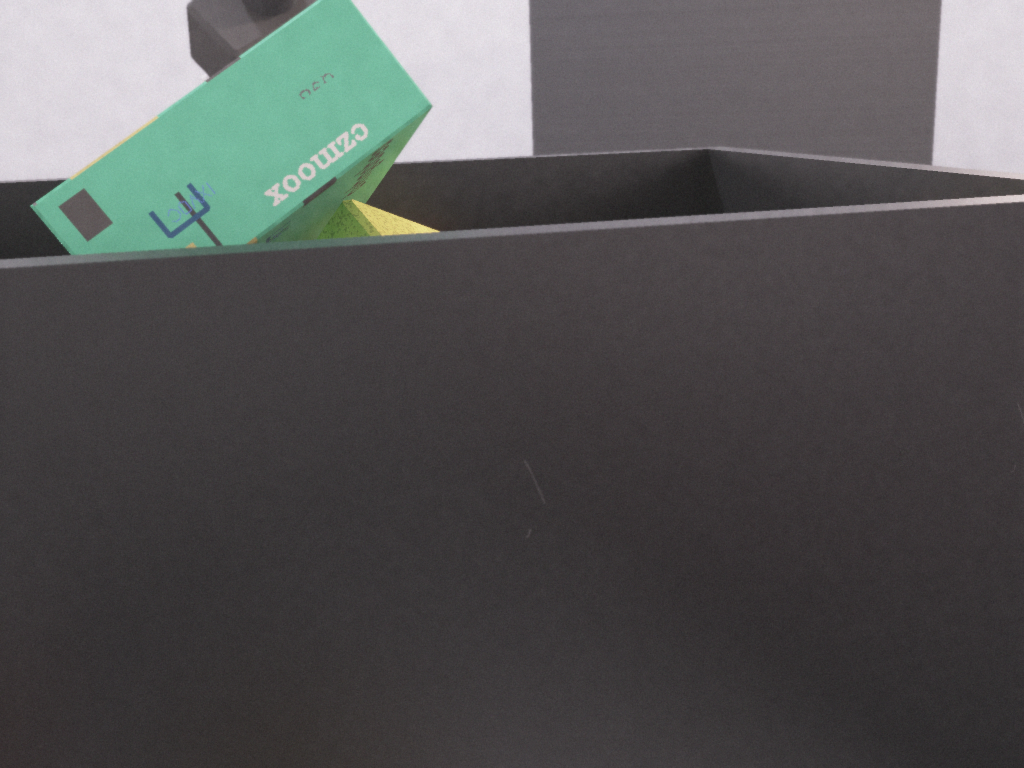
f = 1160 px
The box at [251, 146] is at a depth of 28 cm.
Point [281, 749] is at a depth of 24 cm.
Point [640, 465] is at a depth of 25 cm.
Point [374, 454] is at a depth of 23 cm.
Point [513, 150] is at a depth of 362 cm.
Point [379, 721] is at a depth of 25 cm.
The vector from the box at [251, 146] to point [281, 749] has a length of 14 cm.
